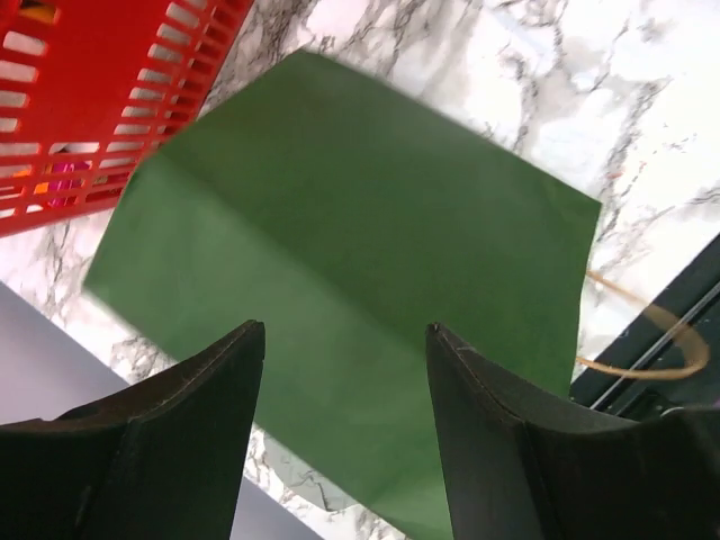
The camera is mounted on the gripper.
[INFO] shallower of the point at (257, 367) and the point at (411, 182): the point at (257, 367)
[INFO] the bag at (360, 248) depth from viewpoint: 246 mm
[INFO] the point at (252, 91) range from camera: 304 mm
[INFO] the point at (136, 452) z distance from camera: 65 mm
